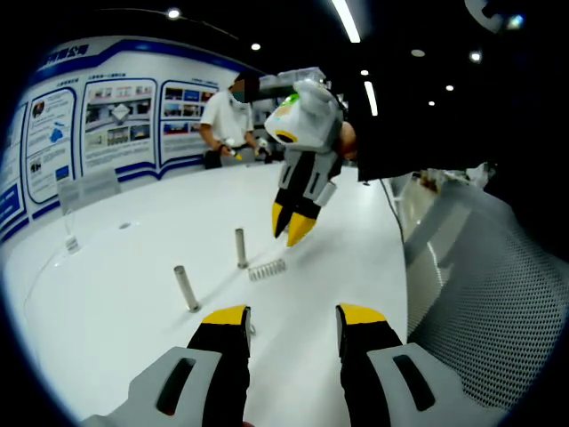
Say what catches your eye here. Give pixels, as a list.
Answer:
- wall posters (115,115)

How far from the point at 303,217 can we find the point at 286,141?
93 millimetres

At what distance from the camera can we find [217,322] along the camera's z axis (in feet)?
0.26

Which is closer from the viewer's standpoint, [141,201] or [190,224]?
[190,224]

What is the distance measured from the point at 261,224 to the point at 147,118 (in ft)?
7.04

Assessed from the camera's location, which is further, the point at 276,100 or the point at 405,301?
the point at 276,100

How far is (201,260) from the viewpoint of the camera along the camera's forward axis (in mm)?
267

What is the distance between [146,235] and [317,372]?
1.317 feet

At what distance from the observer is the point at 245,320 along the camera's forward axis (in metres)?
0.09

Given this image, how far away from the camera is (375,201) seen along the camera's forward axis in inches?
23.80

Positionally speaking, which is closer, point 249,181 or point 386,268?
point 386,268

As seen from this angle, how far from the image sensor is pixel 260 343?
0.490 ft

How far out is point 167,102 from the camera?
1.56m

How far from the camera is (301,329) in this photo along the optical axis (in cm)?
16.8

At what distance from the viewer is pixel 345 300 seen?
206 mm

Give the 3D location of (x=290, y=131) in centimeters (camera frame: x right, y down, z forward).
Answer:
(0.0, -9.2, 18.2)

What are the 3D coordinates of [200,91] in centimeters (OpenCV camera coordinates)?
(-120.5, -172.6, 190.2)

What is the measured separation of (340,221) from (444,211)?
23.7 centimetres
